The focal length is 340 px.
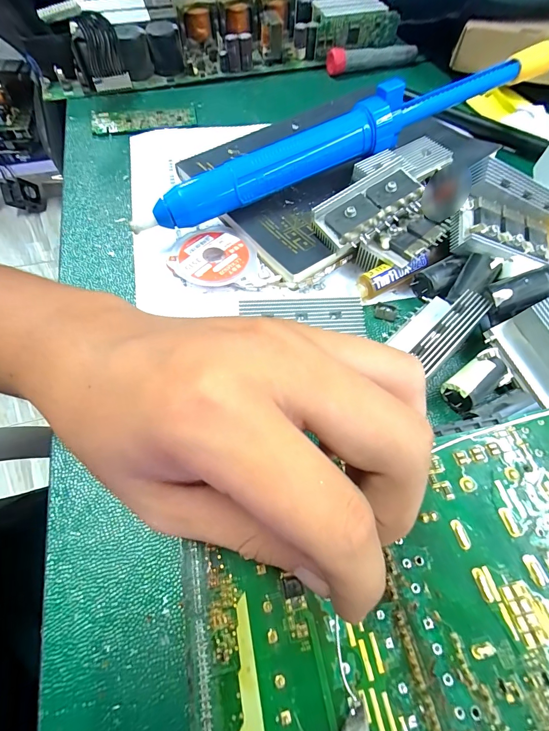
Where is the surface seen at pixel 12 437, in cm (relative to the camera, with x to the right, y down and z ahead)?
(-26.8, 7.4, 35.1)

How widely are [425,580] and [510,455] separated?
0.062 m

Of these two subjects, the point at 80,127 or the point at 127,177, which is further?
the point at 80,127

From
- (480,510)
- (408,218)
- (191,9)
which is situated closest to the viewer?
(480,510)

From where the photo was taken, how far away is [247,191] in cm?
22.3

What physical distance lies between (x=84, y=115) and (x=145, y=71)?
82 millimetres

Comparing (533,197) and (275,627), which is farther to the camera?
(533,197)

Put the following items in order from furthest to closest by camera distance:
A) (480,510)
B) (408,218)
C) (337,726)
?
1. (408,218)
2. (480,510)
3. (337,726)

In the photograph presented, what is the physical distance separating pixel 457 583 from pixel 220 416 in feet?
0.353

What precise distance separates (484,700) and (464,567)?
0.034 m

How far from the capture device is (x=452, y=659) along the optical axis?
10.7 centimetres

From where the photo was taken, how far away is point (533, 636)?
0.360ft

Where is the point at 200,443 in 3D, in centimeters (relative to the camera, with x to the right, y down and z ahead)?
(-1.6, 1.7, 7.3)

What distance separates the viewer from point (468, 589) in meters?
0.117

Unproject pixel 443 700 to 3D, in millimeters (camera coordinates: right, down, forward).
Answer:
(50, 100, 102)

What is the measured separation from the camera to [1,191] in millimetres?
1338

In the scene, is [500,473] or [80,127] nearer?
[500,473]

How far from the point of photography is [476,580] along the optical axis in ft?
0.386

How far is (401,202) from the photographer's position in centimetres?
20.7

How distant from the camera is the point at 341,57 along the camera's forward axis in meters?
0.345

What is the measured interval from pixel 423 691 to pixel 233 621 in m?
0.060

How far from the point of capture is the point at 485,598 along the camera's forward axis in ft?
0.377

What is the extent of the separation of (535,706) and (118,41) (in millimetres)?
506
